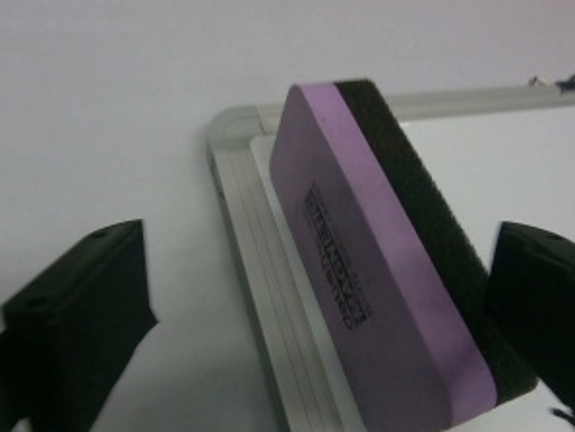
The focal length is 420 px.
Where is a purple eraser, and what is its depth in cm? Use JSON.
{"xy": [417, 370], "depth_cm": 10.3}
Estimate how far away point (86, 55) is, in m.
0.208
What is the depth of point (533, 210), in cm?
19.4
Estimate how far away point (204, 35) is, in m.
0.232
